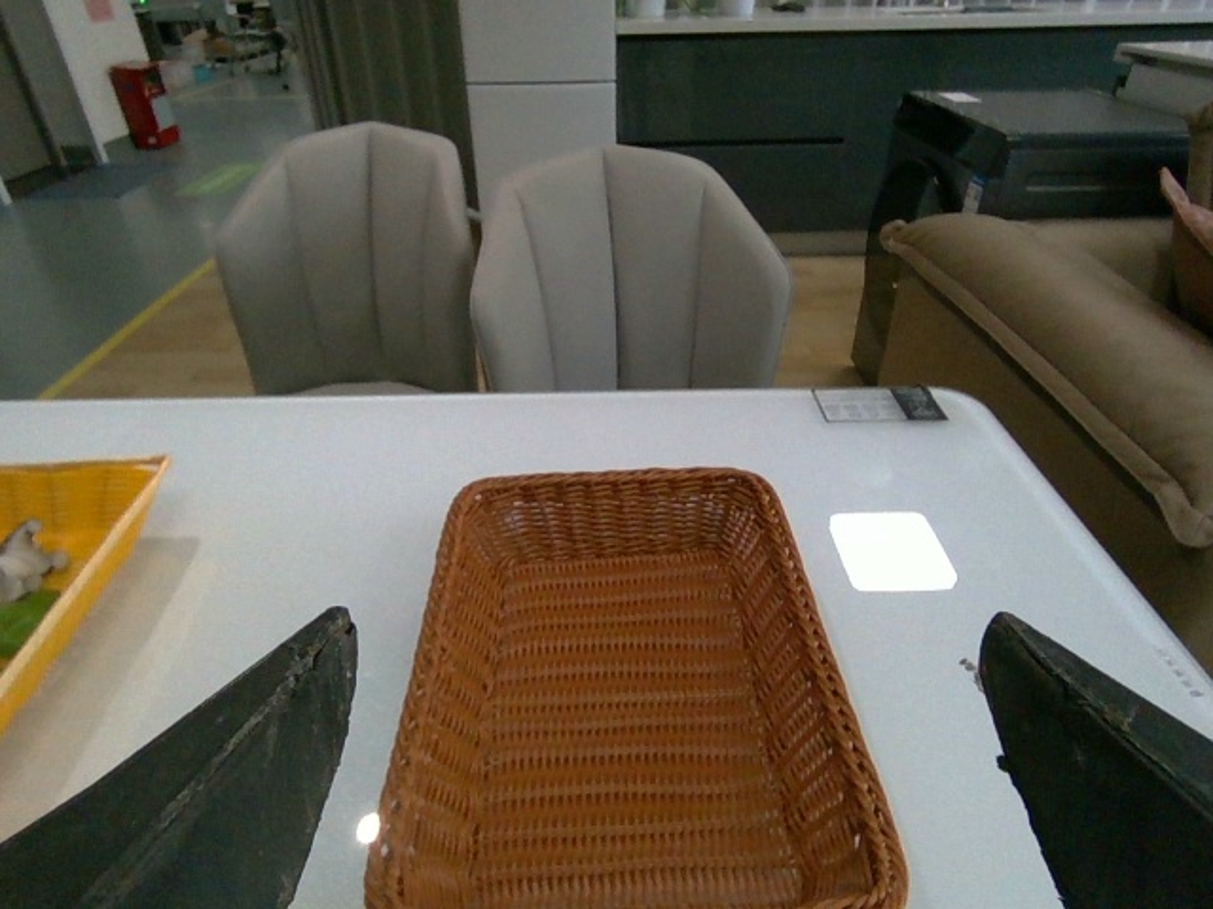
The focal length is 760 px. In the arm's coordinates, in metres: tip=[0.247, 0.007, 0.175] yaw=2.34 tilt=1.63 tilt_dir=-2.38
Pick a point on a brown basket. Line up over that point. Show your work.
Brown basket: at (630, 733)
Where the gripper would land: below the image
Error right in the image: about -0.003 m
Error up in the image: about 0.257 m
Image right, in the arm's axes = (cos(yaw), sin(yaw)) = (cos(2.34), sin(2.34)) = (-0.696, 0.718)
Image up, in the arm's axes = (-sin(yaw), cos(yaw)) = (-0.718, -0.696)
Move = error right * image right + error up * image up = -0.003 * (-0.696, 0.718) + 0.257 * (-0.718, -0.696) = (-0.182, -0.181) m
Target = tip + move = (0.247, 0.007) + (-0.182, -0.181) = (0.065, -0.174) m
Distance to move = sqrt((-0.182)^2 + (-0.181)^2) = 0.257 m
Lined up to begin with (within 0.02 m)? 0.257 >= 0.02, so no
